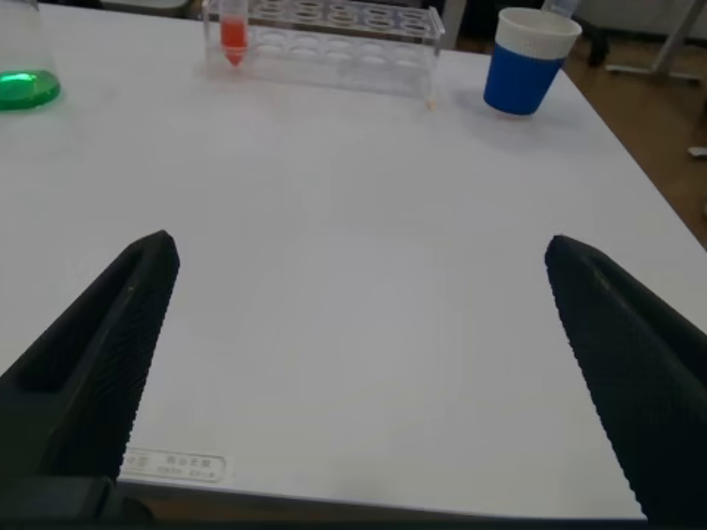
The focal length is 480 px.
farther item, pixel <74, 153> vs pixel <318, 81>:
Pixel <318, 81>
farther one between pixel <43, 308> and pixel <327, 146>:
Pixel <327, 146>
pixel <327, 146>–pixel <470, 221> distance:
14 cm
